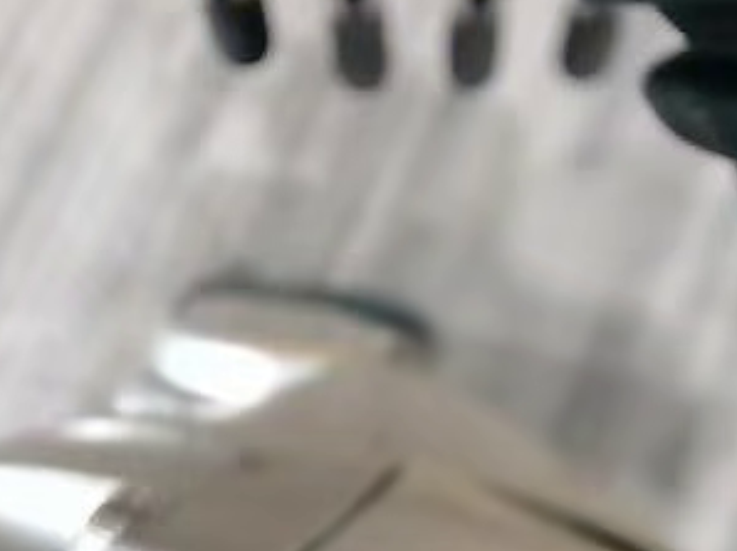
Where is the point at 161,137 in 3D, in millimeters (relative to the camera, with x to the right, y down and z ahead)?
(-149, -102, 545)

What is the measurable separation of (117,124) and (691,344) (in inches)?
18.50

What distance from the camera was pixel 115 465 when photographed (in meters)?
0.19

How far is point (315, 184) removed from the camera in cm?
55.7

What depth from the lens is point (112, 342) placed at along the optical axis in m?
0.54

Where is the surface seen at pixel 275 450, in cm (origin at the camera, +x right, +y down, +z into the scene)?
(-2.6, 5.0, 22.0)

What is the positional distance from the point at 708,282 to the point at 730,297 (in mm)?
22

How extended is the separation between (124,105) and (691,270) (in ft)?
1.49

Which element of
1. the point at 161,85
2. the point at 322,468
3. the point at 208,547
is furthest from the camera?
the point at 161,85

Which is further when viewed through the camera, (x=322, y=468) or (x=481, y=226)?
(x=481, y=226)

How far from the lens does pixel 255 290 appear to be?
553 millimetres

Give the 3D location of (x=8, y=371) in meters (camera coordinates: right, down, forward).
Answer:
(-0.250, 0.066, 0.534)

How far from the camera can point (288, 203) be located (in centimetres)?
55.5

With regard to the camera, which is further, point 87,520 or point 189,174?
point 189,174

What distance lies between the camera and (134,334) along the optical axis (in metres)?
0.54

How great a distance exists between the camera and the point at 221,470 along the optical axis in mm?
195

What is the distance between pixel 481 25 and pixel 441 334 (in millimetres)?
410

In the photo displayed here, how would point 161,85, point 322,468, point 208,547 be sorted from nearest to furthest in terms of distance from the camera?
point 208,547 < point 322,468 < point 161,85

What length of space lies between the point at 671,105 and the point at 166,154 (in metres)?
0.50

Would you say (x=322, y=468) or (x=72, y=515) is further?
(x=322, y=468)

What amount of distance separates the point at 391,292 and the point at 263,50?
0.39 metres

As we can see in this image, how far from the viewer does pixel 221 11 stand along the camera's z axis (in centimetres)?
16.7

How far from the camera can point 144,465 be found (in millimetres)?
192
